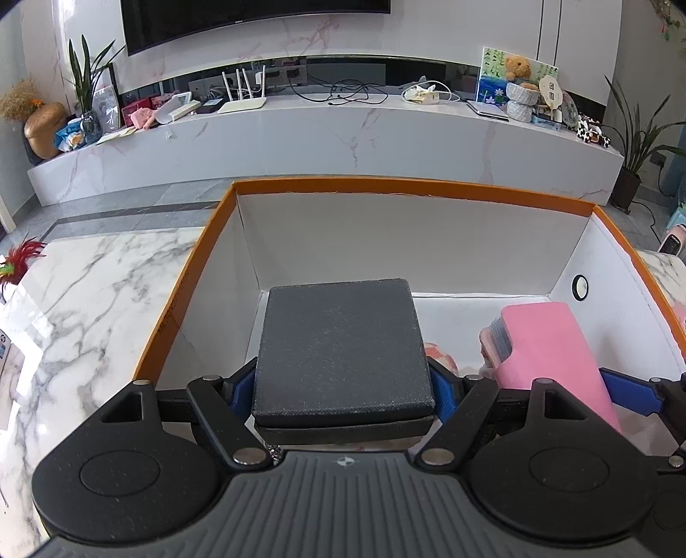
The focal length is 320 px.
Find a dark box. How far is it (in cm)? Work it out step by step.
Position in the image: (343, 356)
Edge pixels: (256, 369), (426, 357)
Apparent size = √((426 - 256)² + (369 - 357)²) = 170 px
Actual size ≈ 6.7 cm
Distance = focal length · actual size / apparent size = 320 · 6.7 / 170 = 12.6 cm
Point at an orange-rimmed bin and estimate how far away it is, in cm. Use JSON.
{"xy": [412, 185], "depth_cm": 20.6}
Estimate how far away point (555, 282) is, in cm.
26.5
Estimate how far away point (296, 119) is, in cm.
111.1
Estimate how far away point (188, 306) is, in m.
0.152
